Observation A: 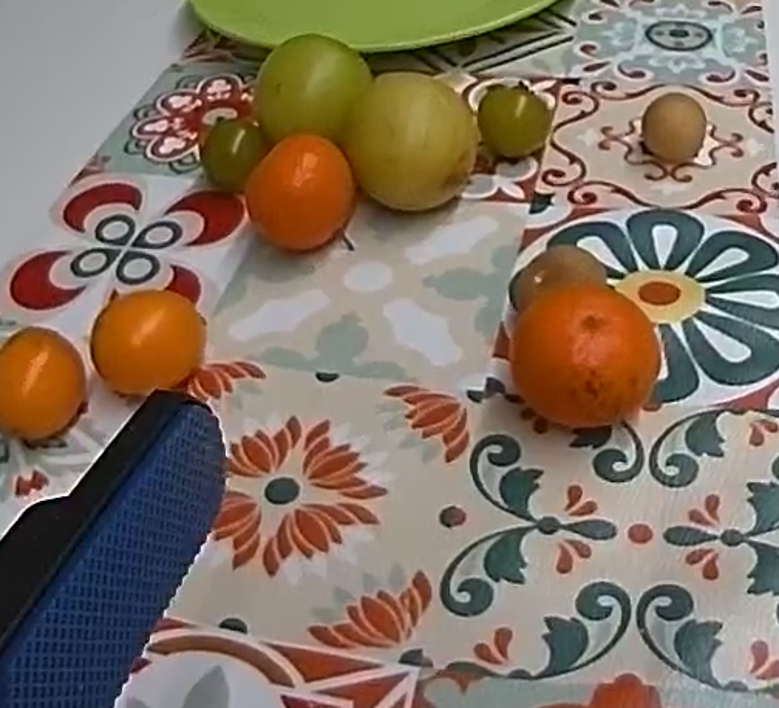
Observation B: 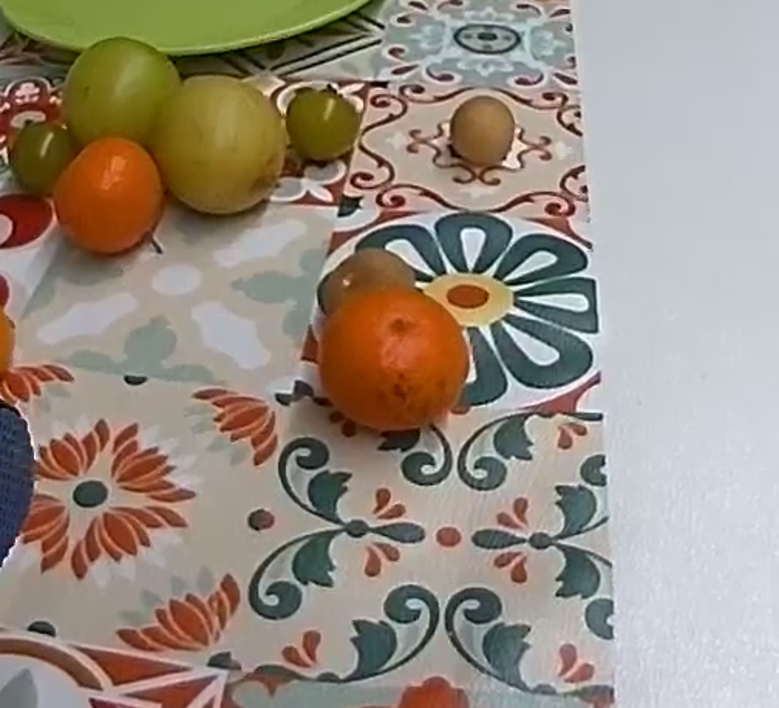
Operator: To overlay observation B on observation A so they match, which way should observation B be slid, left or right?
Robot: right
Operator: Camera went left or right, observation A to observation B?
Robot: right
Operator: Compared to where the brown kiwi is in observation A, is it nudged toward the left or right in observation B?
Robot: left
